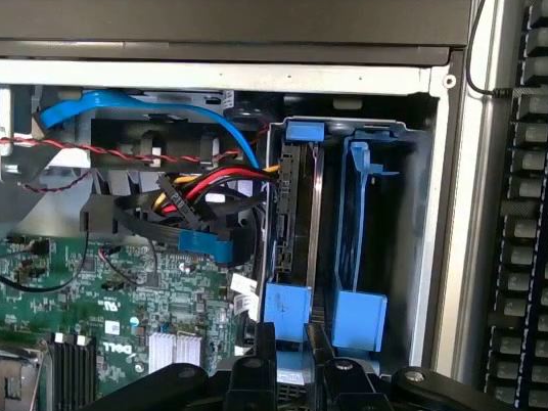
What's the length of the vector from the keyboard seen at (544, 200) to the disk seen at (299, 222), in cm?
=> About 20.9 cm.
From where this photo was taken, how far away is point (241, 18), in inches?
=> About 6.5 in.
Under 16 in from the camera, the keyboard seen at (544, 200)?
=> Yes.
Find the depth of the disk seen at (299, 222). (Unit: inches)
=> About 7.4 in.
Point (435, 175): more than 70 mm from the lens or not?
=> Yes.
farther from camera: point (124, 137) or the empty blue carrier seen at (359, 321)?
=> Point (124, 137).
